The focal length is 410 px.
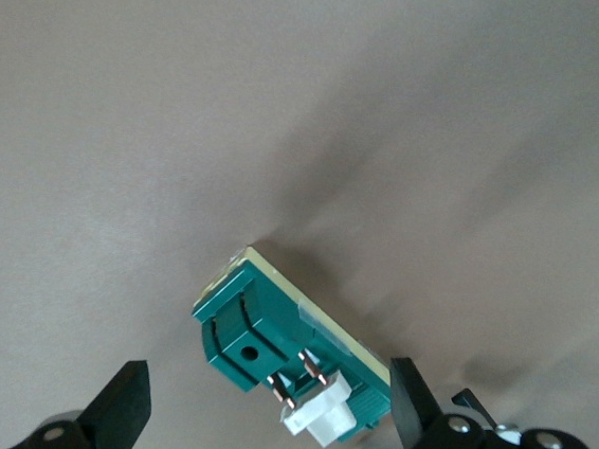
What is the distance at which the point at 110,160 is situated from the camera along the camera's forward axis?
8.46 inches

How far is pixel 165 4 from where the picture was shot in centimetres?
18.6

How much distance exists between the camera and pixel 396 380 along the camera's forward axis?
140mm

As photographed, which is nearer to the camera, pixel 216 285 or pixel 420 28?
pixel 420 28

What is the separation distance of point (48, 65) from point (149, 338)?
0.163 m

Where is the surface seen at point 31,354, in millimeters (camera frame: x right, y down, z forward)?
(-175, 84, 265)

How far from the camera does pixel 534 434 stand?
10.0cm

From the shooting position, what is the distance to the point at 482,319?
241 mm

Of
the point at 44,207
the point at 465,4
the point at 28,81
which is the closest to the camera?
the point at 465,4

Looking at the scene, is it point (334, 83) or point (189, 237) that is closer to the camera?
point (334, 83)

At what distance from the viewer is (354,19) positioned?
0.608 ft

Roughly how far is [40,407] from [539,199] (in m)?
0.341

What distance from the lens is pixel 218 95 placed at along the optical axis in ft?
0.658

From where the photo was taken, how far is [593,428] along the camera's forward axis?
0.878 ft

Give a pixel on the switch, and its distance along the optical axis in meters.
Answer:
(274, 343), 0.197 meters

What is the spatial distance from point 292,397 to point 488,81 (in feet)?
0.612

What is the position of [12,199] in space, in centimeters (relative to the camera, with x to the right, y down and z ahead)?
(-16.0, -1.4, 22.5)

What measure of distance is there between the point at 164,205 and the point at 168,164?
0.024 meters
